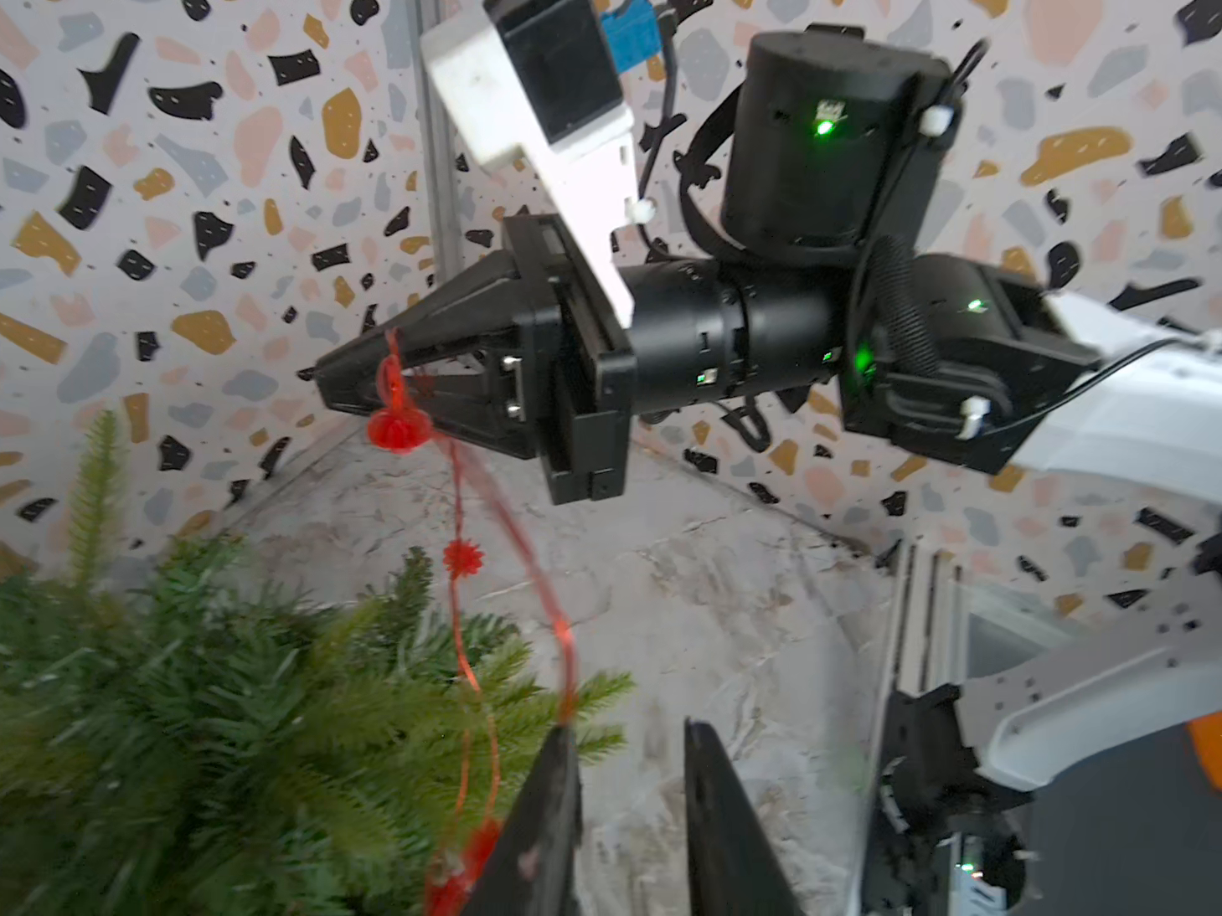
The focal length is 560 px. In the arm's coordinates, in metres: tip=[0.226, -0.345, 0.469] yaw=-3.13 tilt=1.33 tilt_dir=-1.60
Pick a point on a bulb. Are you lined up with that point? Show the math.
Bulb: pixel (399, 429)
Spot straight below the gripper: below the image
Error right in the image ≈ -0.079 m
Error up in the image ≈ 0.113 m
Image right, in the arm's axes = (cos(yaw), sin(yaw)) = (cos(-3.13), sin(-3.13)) = (-1.000, -0.012)
Image up, in the arm's axes = (-sin(yaw), cos(yaw)) = (0.012, -1.000)
Move = error right · image right + error up · image up = -0.079 · (-1.000, -0.012) + 0.113 · (0.012, -1.000) = (0.080, -0.112) m
New position = tip + move = (0.226, -0.345) + (0.080, -0.112) = (0.306, -0.457) m
Length of the move = √(0.080² + (-0.112)²) = 0.138 m
Lined up (within 0.02 m)? 0.138 ≥ 0.02, so no
